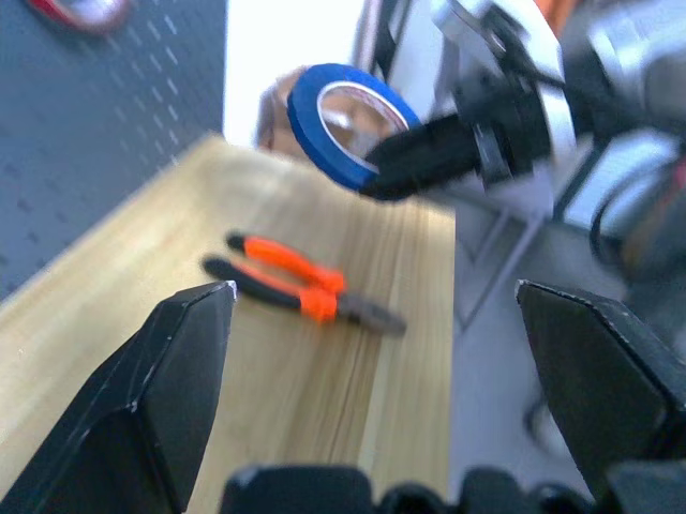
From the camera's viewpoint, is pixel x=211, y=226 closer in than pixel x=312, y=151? No.
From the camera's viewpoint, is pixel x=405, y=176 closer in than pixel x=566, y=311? No.
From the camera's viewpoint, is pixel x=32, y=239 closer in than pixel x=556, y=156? No.
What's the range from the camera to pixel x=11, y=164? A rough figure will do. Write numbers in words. Two hundred forty millimetres.
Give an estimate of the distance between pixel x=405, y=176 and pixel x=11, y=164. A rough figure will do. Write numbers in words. Two hundred twenty-six millimetres.
